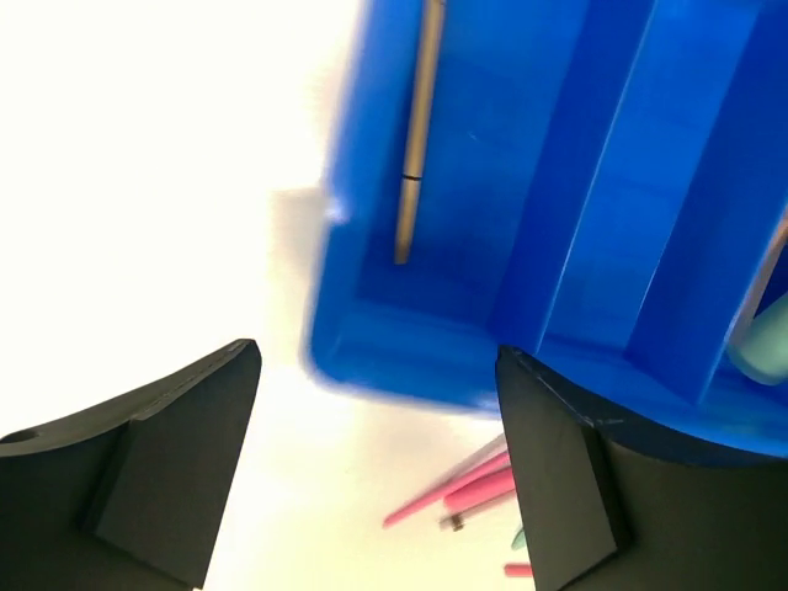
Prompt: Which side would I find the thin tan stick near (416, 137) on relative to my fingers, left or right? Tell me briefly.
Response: Looks like right.

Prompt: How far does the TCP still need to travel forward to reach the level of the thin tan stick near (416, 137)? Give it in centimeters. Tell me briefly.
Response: About 11.0 cm.

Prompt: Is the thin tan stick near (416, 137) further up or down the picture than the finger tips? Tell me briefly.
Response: In the picture, the thin tan stick near (416, 137) appears further up.

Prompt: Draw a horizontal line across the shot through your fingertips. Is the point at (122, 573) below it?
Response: Yes.

